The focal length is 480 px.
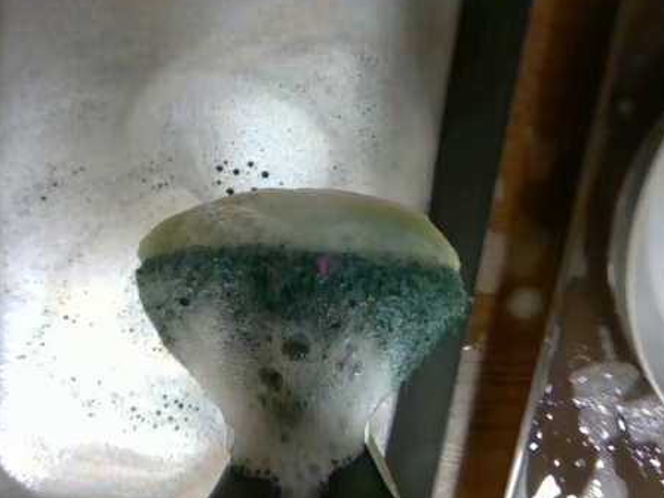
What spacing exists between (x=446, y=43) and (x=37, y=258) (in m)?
0.17

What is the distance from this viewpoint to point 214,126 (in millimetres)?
168

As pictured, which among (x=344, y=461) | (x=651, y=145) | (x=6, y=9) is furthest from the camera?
(x=651, y=145)

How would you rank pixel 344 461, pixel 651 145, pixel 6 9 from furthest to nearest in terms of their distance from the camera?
pixel 651 145
pixel 6 9
pixel 344 461

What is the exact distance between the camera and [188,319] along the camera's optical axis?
0.08 meters

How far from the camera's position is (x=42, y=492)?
18.7cm

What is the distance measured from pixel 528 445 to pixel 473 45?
0.16m

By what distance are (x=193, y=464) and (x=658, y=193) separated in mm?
209

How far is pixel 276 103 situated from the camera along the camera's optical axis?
0.553 feet

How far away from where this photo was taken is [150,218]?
172 mm

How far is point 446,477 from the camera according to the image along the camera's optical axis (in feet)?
0.67

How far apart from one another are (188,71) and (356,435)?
0.14 meters

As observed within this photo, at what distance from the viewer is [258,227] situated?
7.8 cm

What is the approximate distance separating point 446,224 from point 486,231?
16 mm

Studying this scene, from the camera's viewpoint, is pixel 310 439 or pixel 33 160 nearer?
pixel 310 439

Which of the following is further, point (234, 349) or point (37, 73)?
point (37, 73)

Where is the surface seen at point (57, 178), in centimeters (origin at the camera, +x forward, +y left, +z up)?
(16.6, 9.8, 2.5)

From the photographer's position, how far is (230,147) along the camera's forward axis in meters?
0.17

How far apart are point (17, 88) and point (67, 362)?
10.1 centimetres

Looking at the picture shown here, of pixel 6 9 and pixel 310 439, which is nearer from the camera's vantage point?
pixel 310 439

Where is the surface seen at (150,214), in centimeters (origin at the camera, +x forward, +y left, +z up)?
(17.1, 6.6, 1.3)

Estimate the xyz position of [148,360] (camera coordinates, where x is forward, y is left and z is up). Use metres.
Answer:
(0.181, 0.071, -0.043)

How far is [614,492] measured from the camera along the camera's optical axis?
21.2 cm
